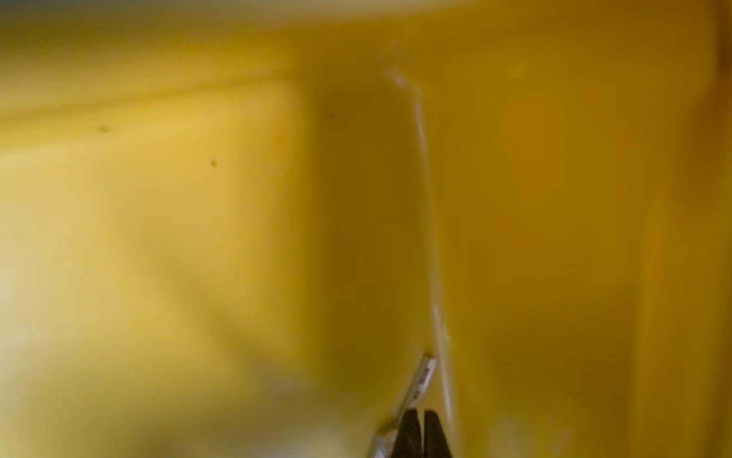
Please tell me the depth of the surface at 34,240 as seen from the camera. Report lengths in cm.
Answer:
6.0 cm
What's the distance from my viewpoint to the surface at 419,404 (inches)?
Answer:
4.8 in
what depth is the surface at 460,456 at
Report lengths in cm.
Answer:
12.7 cm
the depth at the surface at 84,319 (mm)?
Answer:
71 mm
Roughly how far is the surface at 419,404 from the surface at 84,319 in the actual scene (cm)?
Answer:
9.4 cm
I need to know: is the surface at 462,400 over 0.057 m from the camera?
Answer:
yes
